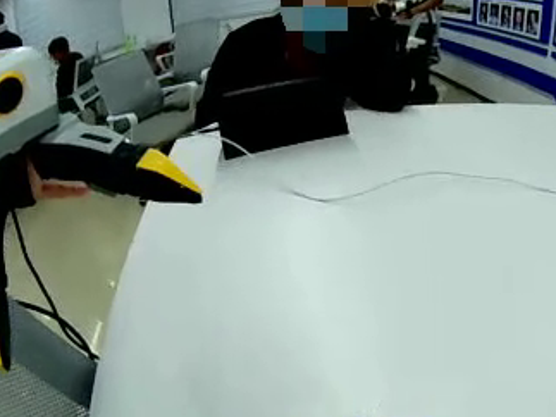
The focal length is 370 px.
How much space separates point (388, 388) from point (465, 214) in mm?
252

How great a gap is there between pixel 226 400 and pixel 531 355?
0.812ft

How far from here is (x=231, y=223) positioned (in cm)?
45.4

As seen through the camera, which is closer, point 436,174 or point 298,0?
point 436,174

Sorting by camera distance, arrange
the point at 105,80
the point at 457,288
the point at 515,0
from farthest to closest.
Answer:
the point at 515,0 > the point at 105,80 > the point at 457,288

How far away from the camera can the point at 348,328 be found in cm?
28.7

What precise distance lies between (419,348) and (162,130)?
212.3 cm

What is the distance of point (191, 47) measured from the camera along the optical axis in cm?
331.2

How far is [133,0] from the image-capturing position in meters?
3.82

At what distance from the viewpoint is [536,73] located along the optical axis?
2.26 m

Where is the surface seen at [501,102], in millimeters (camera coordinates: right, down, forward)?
(2028, -1075, 2851)

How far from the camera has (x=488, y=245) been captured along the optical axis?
0.34 m

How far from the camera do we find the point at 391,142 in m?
0.60

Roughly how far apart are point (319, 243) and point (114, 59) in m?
2.24

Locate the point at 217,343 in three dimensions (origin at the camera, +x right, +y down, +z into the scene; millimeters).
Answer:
(-56, 114, 297)

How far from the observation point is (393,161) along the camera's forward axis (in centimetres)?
53.7

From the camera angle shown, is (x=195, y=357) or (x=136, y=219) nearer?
(x=195, y=357)

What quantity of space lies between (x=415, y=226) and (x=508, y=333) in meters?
0.17

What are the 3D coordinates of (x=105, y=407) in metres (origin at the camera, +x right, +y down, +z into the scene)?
(-0.158, 0.159, 0.253)

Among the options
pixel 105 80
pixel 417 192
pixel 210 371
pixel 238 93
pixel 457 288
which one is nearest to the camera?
pixel 210 371

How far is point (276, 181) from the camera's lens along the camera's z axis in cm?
52.7

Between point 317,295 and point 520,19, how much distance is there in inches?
126.45

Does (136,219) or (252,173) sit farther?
(136,219)
